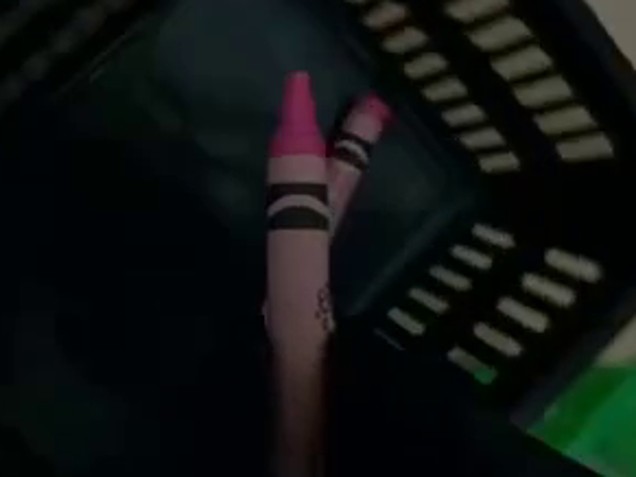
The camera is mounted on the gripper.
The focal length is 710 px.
| depth of the point at [138, 158] | 151 mm |
| the point at [621, 73] to the point at [86, 36] dist | 100 mm |
| depth to the point at [237, 112] | 156 mm |
